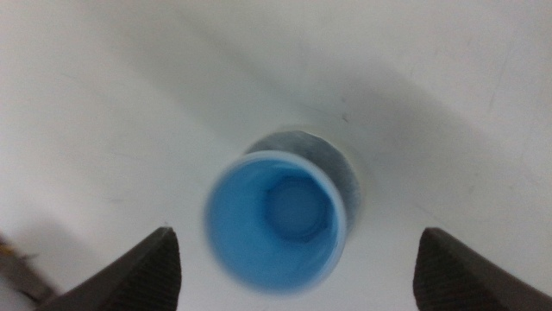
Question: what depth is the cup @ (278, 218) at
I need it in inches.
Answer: 9.9 inches

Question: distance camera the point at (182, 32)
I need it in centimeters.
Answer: 26.8 centimeters

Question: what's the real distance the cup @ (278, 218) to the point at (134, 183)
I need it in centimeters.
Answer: 10.5 centimeters

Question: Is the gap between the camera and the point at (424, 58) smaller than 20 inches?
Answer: yes

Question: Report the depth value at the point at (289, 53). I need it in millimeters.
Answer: 252 millimeters

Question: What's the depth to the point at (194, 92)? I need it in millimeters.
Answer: 264 millimeters

